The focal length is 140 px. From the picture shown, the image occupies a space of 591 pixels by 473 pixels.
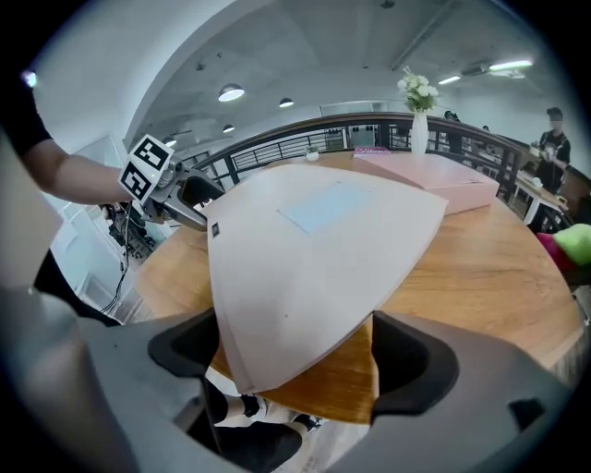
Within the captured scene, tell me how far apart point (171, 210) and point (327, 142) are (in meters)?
7.25

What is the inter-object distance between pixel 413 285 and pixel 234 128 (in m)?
7.38

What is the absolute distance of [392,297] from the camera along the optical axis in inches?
4.39

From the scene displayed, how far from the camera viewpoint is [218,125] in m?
4.59

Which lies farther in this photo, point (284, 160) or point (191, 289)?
point (284, 160)

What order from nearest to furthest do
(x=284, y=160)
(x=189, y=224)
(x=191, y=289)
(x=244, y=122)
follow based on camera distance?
1. (x=191, y=289)
2. (x=189, y=224)
3. (x=284, y=160)
4. (x=244, y=122)

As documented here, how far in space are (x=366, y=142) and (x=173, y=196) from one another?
8.40 meters

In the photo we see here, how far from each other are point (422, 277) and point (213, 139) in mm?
7381

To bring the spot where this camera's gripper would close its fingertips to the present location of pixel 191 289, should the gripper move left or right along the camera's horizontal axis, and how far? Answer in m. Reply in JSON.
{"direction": "left", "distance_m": 0.147}

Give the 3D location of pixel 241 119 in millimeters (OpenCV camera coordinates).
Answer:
(-2393, -5537, 4849)

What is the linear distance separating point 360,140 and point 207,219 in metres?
8.32

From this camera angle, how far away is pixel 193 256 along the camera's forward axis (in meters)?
0.24

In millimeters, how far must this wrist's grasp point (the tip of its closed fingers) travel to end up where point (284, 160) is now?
965

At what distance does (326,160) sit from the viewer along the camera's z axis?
1.977 feet

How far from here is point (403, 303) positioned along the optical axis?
0.11m

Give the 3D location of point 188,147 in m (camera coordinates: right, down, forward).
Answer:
(-4.060, -3.656, 3.964)

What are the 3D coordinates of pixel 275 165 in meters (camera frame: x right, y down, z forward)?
(-0.113, -0.454, 0.760)

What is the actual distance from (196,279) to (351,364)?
0.23 metres

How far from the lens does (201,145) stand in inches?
182.53

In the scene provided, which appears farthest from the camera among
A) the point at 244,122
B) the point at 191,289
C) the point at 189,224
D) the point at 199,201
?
the point at 244,122

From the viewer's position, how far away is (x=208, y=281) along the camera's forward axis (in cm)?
18.2

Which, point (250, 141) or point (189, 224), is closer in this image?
point (189, 224)

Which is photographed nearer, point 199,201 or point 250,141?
point 199,201

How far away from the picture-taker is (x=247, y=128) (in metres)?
5.39

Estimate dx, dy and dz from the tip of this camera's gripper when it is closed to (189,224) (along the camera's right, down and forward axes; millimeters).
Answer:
(-180, -84, 107)

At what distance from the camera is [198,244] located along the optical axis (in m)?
0.27
